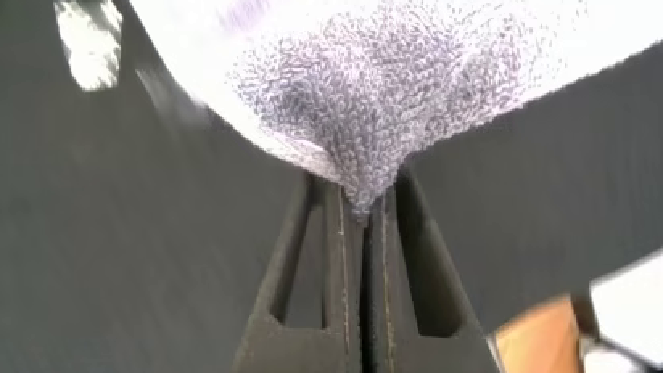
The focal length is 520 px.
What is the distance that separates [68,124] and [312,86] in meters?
0.122

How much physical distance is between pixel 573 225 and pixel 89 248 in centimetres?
24.3

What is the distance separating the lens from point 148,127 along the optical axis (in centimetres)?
20.7

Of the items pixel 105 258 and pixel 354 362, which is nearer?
pixel 354 362

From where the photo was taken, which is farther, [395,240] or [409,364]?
[395,240]

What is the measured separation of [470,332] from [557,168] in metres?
0.214

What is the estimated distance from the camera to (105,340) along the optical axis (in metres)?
0.210

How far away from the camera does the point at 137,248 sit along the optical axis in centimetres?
21.1

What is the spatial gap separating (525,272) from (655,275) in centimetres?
9.4

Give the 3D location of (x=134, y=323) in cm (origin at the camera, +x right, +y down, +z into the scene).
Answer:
(-8.4, 5.9, 21.4)

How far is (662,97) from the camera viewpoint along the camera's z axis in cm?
29.7

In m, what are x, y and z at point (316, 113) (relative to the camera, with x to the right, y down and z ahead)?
(-0.004, -0.017, 0.122)

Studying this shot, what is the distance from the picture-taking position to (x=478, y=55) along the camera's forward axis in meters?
0.139

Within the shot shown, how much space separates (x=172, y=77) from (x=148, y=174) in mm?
40

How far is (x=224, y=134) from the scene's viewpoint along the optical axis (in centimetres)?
21.8

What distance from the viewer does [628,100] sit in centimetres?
28.9

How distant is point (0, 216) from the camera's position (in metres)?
0.192

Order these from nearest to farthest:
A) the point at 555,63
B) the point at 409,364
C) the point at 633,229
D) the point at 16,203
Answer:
1. the point at 409,364
2. the point at 555,63
3. the point at 16,203
4. the point at 633,229

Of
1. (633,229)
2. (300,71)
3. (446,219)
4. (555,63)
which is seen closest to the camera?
(300,71)

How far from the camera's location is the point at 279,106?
0.403ft

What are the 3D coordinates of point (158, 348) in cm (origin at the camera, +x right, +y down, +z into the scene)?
(-7.6, 7.1, 21.9)

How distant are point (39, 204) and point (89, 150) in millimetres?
29

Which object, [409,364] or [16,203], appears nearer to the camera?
[409,364]
